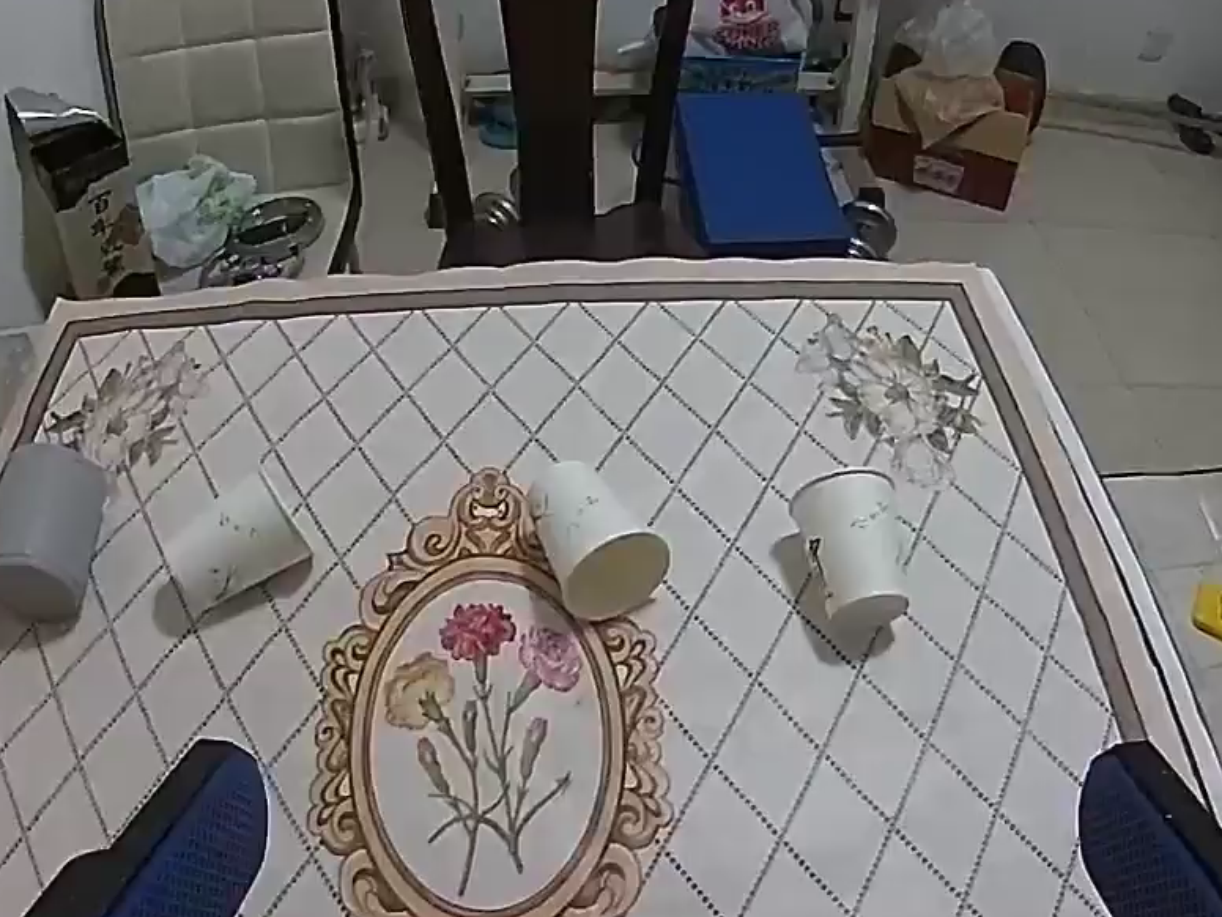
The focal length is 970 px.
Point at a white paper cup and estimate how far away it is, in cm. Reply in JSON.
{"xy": [605, 563], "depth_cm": 59.5}
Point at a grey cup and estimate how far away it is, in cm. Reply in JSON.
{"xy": [46, 512], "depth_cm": 57.3}
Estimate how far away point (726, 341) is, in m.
0.81
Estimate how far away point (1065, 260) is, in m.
2.19
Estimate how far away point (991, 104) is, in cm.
214.1
